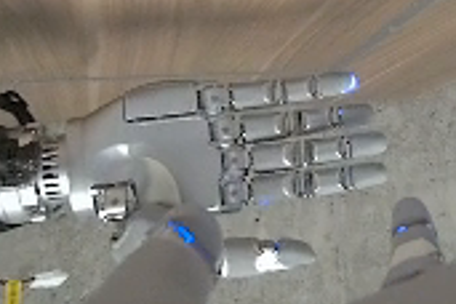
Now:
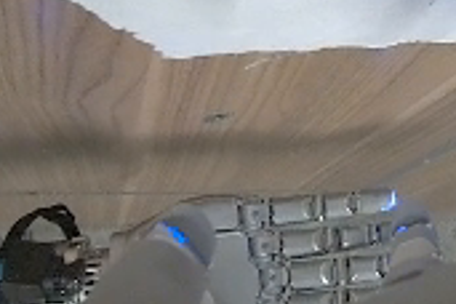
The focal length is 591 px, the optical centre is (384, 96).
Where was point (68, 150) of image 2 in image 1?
[17, 26]
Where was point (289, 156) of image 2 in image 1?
[249, 27]
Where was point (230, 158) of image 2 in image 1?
[189, 32]
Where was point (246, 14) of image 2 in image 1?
out of view
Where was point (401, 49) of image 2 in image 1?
out of view
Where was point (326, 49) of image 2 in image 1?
out of view
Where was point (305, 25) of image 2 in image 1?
out of view
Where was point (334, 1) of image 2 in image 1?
out of view
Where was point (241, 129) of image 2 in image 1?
out of view
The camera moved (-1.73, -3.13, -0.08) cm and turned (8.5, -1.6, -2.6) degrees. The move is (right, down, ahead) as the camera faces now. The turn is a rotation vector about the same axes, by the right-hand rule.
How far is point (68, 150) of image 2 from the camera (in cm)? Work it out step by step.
Match in image 1: (17, 26)
Lens distortion: small, but non-square pixels can throw off triangulation
Depth: about 44.2 cm
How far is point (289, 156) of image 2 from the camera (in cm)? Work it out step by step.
Match in image 1: (249, 27)
Lens distortion: small, but non-square pixels can throw off triangulation
Depth: about 51.5 cm
